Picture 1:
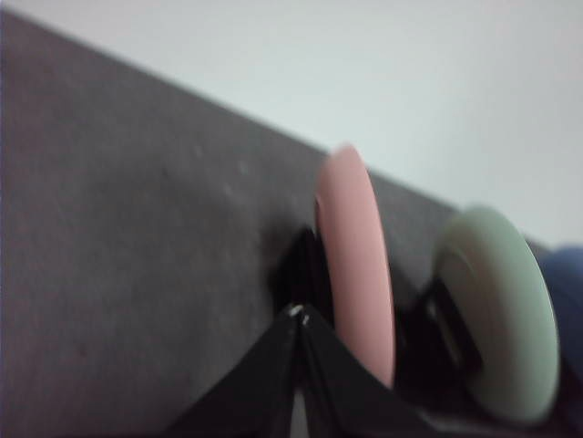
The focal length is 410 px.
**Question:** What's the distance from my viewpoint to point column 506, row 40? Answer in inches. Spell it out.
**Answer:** Twenty-seven inches.

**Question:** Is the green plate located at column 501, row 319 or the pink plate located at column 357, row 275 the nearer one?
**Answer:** The pink plate.

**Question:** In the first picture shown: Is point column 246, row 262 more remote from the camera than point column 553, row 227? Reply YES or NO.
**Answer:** NO.

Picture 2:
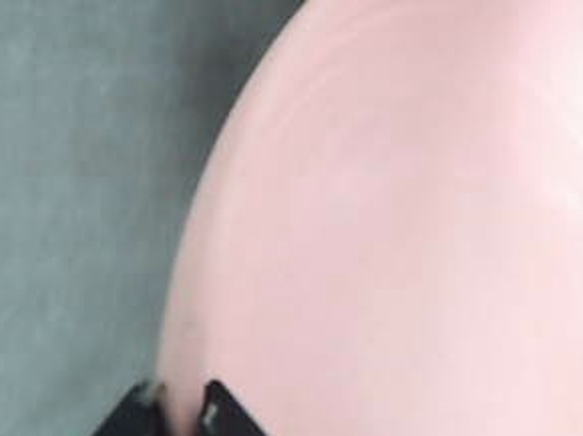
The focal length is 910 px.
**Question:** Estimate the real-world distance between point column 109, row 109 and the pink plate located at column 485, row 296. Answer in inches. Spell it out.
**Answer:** Eight inches.

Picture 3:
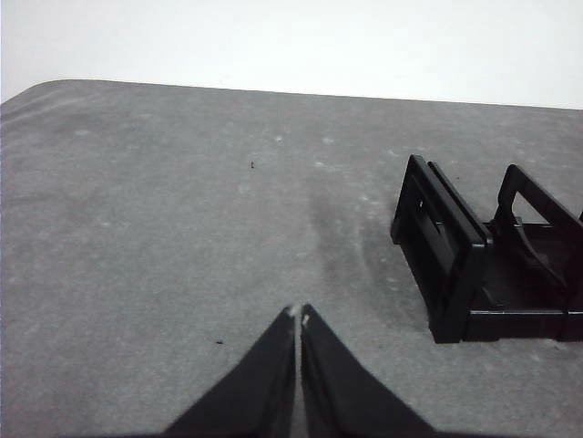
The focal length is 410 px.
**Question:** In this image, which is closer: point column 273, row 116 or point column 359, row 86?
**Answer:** Point column 273, row 116.

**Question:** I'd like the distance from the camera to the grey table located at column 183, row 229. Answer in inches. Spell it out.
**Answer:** Fourteen inches.

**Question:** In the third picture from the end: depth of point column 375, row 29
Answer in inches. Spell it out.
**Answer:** Twenty-six inches.

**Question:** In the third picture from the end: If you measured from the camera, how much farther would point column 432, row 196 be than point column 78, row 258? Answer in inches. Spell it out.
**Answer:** Twenty-one inches.

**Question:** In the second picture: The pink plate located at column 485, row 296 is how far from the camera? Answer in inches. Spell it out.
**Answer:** Eight inches.

